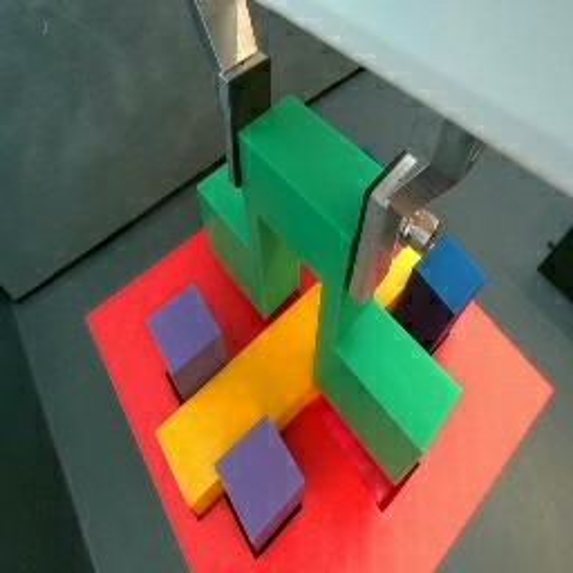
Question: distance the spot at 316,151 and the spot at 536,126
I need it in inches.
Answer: 3.9 inches

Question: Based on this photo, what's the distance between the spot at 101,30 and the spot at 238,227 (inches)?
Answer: 9.0 inches

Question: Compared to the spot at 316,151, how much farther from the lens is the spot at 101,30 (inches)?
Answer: 6.6 inches

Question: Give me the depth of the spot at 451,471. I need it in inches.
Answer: 8.2 inches

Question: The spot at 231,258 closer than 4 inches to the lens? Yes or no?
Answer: no

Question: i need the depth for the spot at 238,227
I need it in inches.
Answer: 8.2 inches

